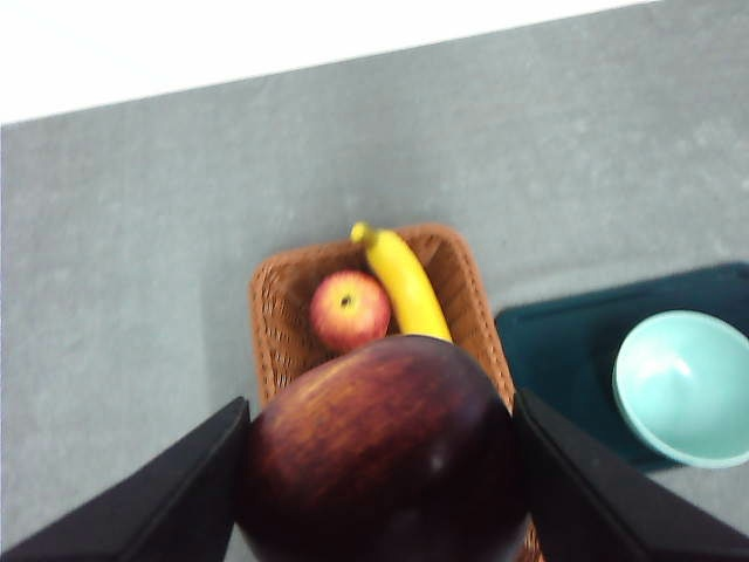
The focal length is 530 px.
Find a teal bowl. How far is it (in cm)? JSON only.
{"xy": [682, 362], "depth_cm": 47.1}
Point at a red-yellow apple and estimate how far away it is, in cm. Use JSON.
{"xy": [349, 309], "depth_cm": 42.6}
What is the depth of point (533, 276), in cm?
52.0
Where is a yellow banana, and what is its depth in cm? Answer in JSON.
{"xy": [399, 269], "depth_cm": 44.2}
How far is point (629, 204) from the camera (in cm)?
55.1
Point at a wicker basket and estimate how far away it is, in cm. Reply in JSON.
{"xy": [284, 281], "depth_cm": 47.4}
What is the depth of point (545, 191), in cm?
56.1
